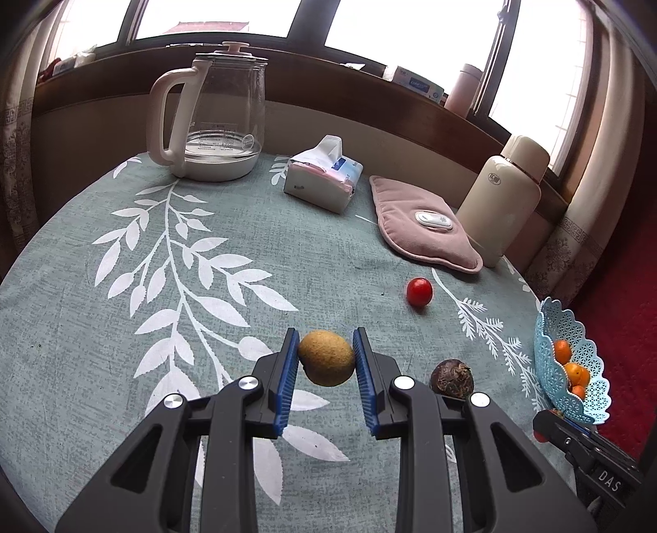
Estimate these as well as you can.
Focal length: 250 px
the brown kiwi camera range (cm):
10.8
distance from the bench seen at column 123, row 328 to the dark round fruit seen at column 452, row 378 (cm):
24.9
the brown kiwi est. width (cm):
2.4
